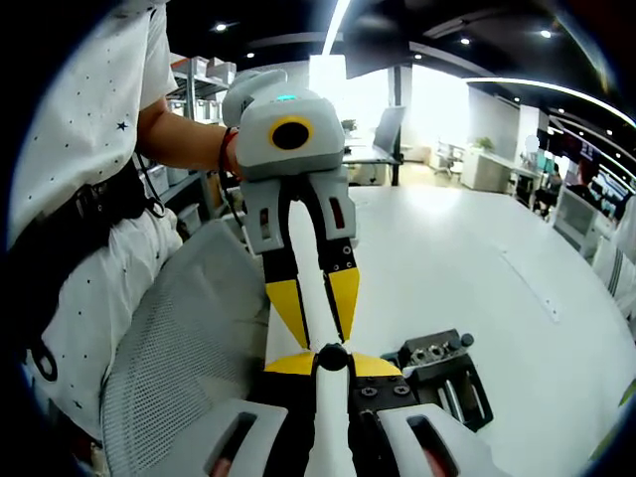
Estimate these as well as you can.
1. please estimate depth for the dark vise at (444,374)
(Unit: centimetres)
19.3 cm
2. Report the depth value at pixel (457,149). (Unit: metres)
3.207 m
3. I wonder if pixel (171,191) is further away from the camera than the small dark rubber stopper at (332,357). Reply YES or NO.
YES
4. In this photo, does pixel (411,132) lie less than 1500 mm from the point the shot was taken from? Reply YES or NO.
NO
